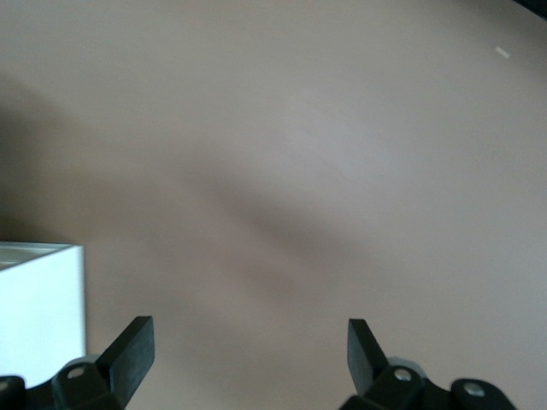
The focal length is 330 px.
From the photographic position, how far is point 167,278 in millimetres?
516

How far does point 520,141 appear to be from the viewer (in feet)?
1.457

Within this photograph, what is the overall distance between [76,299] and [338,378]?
42.8 centimetres

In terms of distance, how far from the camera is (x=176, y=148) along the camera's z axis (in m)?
0.489

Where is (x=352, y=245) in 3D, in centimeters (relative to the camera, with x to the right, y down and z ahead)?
(11.2, 5.7, 48.2)

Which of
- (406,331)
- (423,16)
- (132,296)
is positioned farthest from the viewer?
(132,296)

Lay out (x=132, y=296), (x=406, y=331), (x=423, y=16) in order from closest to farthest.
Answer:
(x=423, y=16)
(x=406, y=331)
(x=132, y=296)

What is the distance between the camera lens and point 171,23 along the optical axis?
1.530 feet

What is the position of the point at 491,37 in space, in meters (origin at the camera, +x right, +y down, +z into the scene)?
(0.285, -0.223, 0.431)

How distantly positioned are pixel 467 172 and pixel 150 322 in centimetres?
45.4

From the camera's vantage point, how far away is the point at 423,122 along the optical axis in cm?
45.3

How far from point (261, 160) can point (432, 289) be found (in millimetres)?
312

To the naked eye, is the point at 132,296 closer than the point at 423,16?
No

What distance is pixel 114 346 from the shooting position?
122 millimetres

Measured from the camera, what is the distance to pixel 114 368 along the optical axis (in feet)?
0.373

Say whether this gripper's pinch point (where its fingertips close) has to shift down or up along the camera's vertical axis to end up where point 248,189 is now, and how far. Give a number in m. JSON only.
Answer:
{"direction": "up", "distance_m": 0.085}

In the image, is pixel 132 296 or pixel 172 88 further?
pixel 132 296

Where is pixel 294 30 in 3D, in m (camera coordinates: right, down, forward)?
(0.026, -0.243, 0.453)

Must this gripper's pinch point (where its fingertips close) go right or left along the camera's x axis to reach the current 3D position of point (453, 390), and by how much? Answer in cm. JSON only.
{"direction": "right", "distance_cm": 6.4}

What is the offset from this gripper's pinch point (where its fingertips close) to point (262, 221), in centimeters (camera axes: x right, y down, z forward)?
(-0.8, -3.7, 32.6)

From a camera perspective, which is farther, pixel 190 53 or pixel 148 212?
pixel 148 212

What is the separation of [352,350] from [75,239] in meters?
0.519

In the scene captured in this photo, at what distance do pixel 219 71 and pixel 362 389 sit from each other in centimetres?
44.8

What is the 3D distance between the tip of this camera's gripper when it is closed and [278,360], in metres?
0.396

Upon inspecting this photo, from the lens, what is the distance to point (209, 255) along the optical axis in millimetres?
504

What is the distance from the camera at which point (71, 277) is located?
0.498 meters

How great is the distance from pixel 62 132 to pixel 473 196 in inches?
24.07
